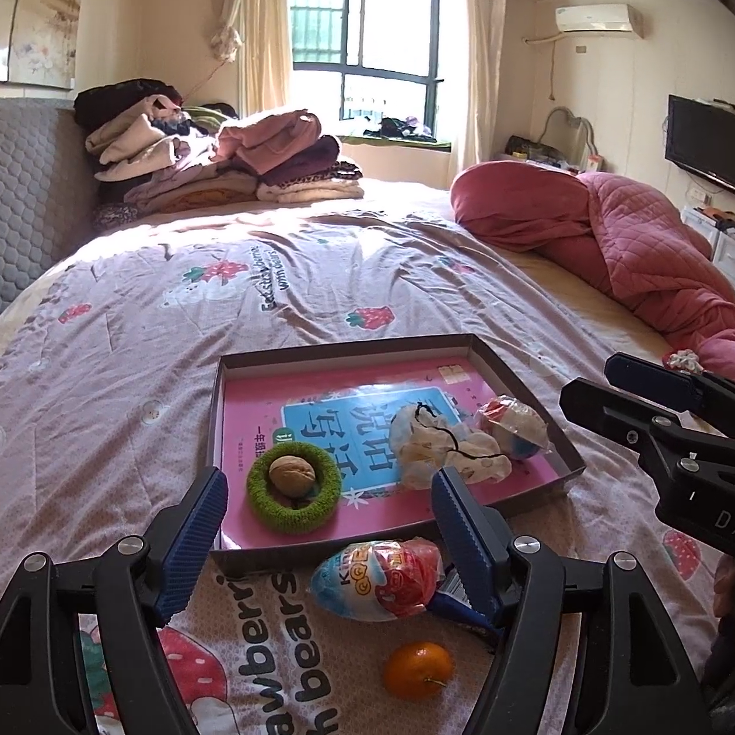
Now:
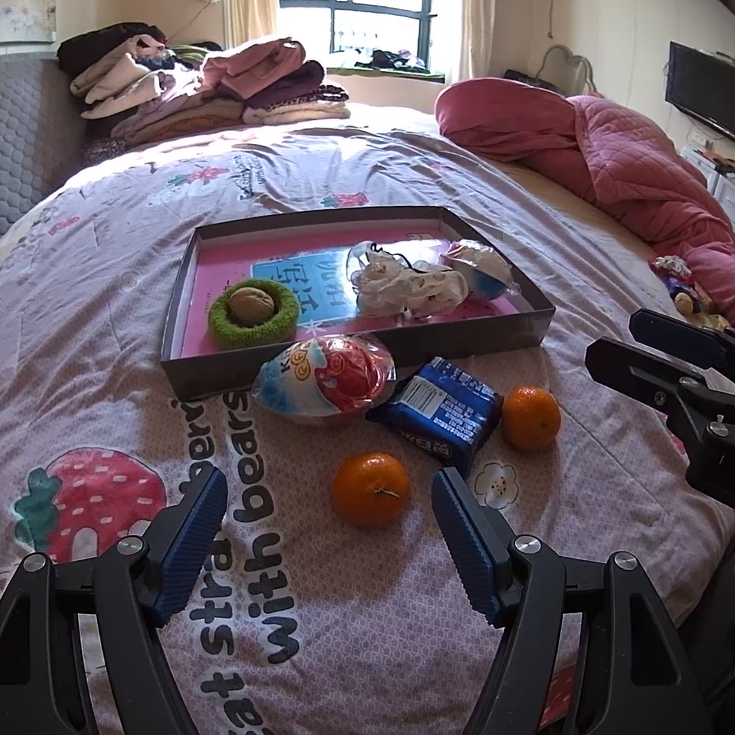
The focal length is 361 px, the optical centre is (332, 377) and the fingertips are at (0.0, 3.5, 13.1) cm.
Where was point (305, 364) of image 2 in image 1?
[365, 581]
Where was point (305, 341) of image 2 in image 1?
[359, 542]
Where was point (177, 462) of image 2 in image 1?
[231, 644]
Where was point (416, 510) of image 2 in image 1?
[455, 680]
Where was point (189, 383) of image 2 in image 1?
[236, 566]
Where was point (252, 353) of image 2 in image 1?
[303, 548]
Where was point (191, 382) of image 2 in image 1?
[238, 565]
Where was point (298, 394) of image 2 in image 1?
[358, 604]
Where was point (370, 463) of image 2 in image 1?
[419, 655]
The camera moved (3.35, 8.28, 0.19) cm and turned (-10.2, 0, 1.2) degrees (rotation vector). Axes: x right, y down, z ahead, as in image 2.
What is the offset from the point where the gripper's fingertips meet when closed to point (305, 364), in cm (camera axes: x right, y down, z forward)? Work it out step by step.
Same point in image 1: (365, 581)
Lens distortion: too large to triangulate
Estimated depth ≈ 18.4 cm
Right of the camera = (x - centre x) × depth / focal length = (305 - 332) × 18.4 / 361 = -1.4 cm
Down from the camera = (y - centre y) × depth / focal length = (364 - 377) × 18.4 / 361 = -0.7 cm
From the fingertips = (right, down, depth) - fingertips = (-1.4, -0.7, 18.4) - (0.0, 3.5, 13.1) = (-1.4, -4.2, 5.3) cm
Between the fingers? no
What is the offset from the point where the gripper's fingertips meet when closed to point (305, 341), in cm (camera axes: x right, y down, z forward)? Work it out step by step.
Same point in image 1: (359, 542)
Lens distortion: too large to triangulate
Estimated depth ≈ 19.7 cm
Right of the camera = (x - centre x) × depth / focal length = (305 - 332) × 19.7 / 361 = -1.5 cm
Down from the camera = (y - centre y) × depth / focal length = (341 - 377) × 19.7 / 361 = -2.0 cm
From the fingertips = (right, down, depth) - fingertips = (-1.5, -2.0, 19.7) - (0.0, 3.5, 13.1) = (-1.5, -5.5, 6.6) cm
Between the fingers? no
